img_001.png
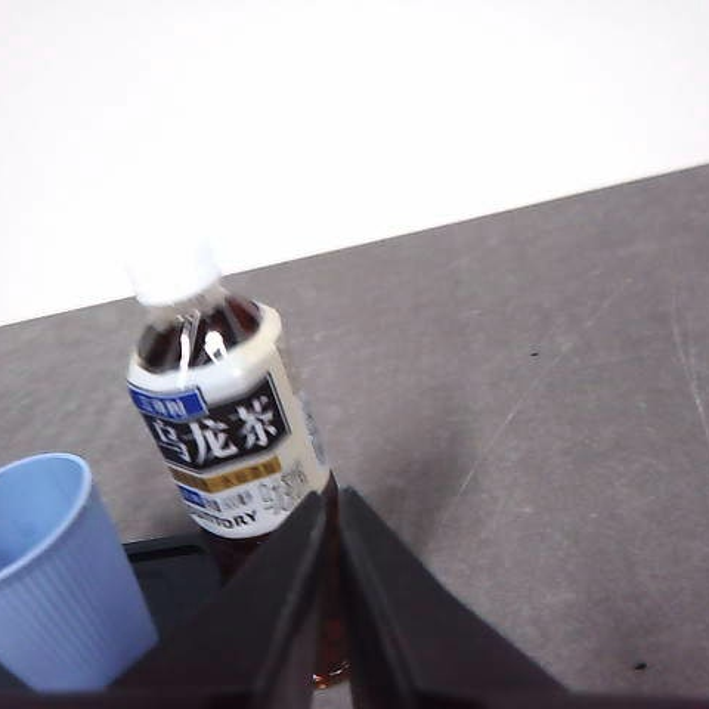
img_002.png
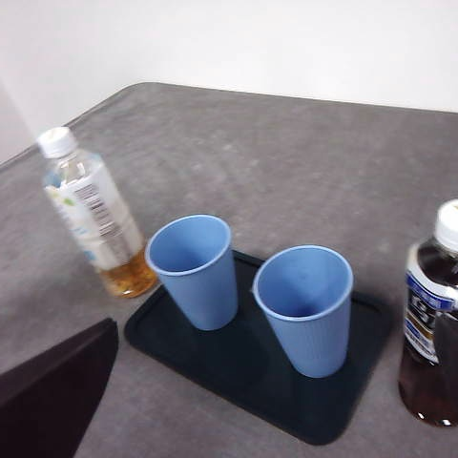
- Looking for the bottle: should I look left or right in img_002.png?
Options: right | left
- left
